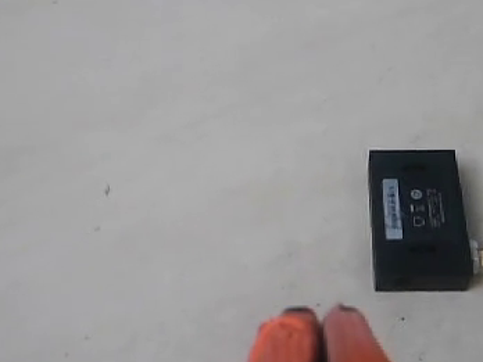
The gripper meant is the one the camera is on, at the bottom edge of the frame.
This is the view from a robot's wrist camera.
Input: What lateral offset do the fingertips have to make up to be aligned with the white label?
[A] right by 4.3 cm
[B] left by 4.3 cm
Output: [A]
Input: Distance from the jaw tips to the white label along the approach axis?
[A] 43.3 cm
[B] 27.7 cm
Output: [B]
